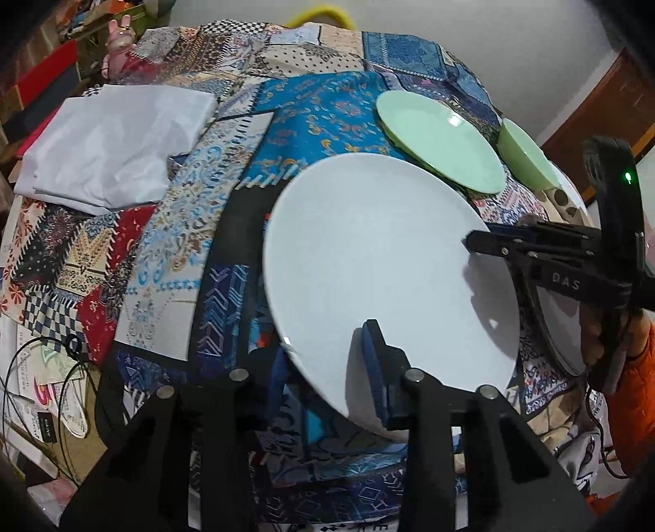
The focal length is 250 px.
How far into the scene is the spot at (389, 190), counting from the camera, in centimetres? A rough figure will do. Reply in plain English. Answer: Roughly 18 centimeters.
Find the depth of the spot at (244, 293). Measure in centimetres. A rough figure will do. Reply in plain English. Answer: About 13 centimeters.
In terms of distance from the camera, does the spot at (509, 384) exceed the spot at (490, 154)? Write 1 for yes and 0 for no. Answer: 0
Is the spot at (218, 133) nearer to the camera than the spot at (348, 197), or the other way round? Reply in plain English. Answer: Pretty sure it's the spot at (348, 197).
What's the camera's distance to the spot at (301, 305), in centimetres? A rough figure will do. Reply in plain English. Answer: I'd estimate 11 centimeters.
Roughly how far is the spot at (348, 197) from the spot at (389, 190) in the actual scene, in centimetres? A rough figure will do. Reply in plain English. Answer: The distance is about 4 centimeters.
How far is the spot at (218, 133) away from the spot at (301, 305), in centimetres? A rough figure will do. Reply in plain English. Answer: Looks like 24 centimeters.
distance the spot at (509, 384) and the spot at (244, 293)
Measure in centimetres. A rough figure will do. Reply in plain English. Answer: Around 20 centimeters.
